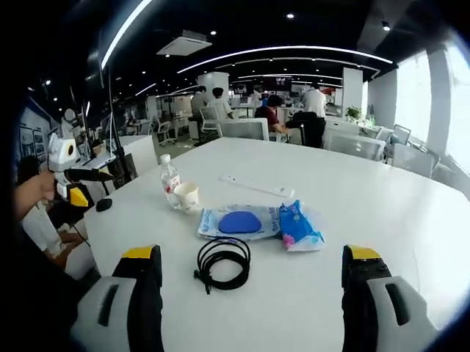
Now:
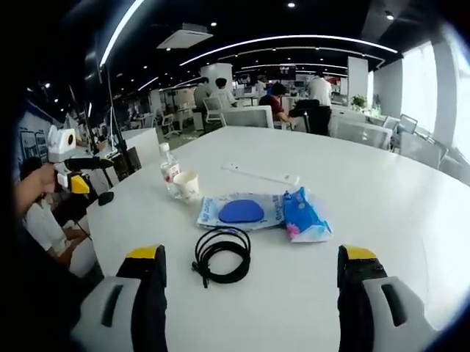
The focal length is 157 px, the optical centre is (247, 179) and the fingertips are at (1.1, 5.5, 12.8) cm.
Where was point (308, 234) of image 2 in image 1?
[303, 243]
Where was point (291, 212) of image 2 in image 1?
[287, 223]
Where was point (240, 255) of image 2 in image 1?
[240, 264]
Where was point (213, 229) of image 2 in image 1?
[214, 240]
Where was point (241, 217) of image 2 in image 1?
[240, 228]
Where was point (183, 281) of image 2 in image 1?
[185, 288]
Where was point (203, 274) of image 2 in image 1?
[205, 281]
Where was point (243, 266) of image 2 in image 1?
[243, 274]
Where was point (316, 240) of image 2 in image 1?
[310, 249]
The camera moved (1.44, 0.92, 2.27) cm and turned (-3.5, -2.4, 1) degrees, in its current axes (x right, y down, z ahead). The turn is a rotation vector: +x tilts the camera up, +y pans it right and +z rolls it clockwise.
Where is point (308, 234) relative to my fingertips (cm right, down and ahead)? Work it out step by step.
Same point in image 1: (303, 243)
Lens distortion: too large to triangulate
Estimated depth: about 28.7 cm
Right of the camera: about 12.4 cm
Down from the camera: about 11.2 cm
From the fingertips = (right, down, depth) - fingertips = (12.4, 11.2, 28.7) - (1.1, 5.5, 12.8) = (11.3, 5.7, 15.9) cm
Is that point where the fingertips would close? no
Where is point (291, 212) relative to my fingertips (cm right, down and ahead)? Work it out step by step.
Same point in image 1: (287, 223)
Lens distortion: small
Without the rotation = (287, 223) rotated by (3.5, 2.4, -1) degrees = (294, 213)
Parallax in x = 294 - 291 = 3 px, too small to triangulate
Estimated depth: about 34.1 cm
Right of the camera: about 10.0 cm
Down from the camera: about 7.5 cm
From the fingertips = (right, down, depth) - fingertips = (10.0, 7.5, 34.1) - (1.1, 5.5, 12.8) = (8.9, 2.0, 21.3) cm
Is that point where the fingertips would close? no
